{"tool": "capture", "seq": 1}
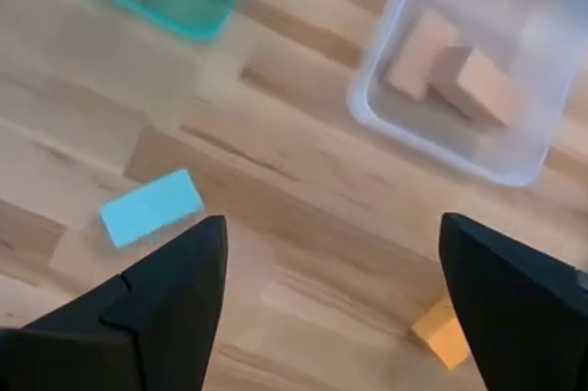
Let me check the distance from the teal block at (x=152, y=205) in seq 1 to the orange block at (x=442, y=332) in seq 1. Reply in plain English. ~21.6 centimetres
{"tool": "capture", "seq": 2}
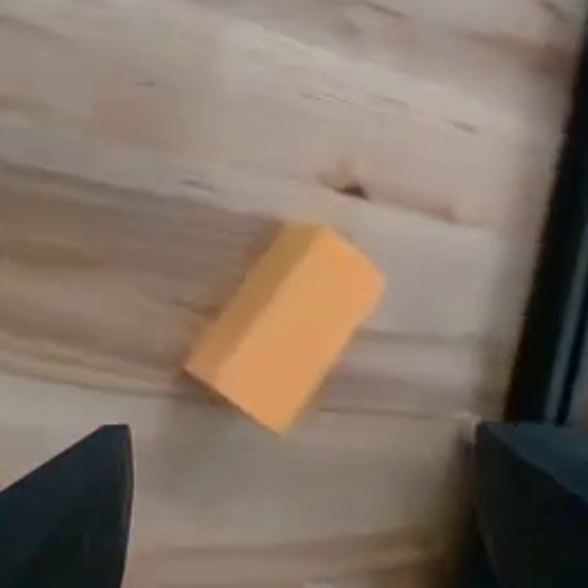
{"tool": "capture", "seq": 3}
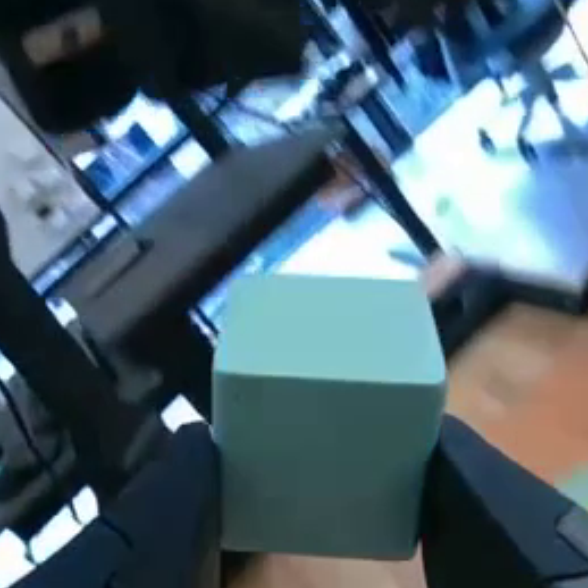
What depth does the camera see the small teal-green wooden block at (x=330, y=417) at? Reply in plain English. About 9.3 centimetres from the camera.
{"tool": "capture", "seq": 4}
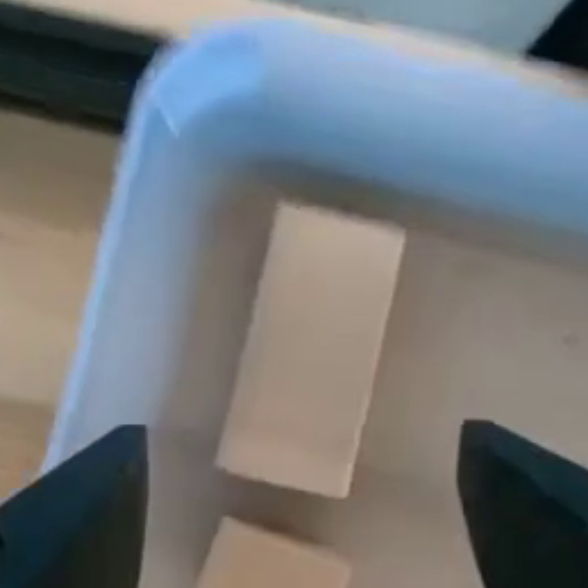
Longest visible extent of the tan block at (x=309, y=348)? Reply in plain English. That's around 6.2 centimetres.
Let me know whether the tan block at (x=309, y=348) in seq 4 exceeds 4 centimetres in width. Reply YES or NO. NO
